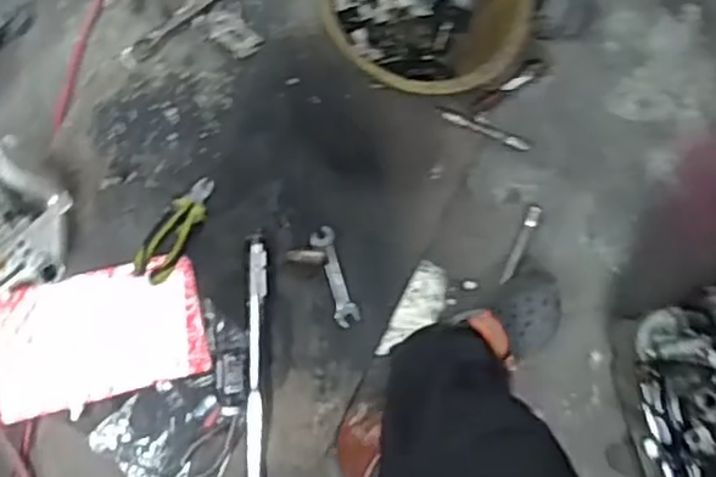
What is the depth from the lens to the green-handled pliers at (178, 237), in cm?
118.8
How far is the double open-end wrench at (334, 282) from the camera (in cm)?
121.6
